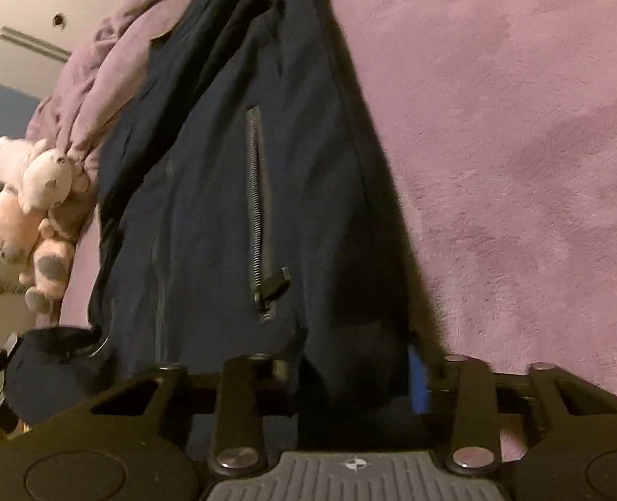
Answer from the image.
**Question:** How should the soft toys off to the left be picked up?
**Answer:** Gently, with a light squeeze around the body

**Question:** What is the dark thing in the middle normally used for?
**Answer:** Wearing, to keep warm

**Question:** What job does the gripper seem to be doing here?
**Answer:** Probably handling or folding clothing

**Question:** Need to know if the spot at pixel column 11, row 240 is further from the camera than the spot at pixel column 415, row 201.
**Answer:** Yes.

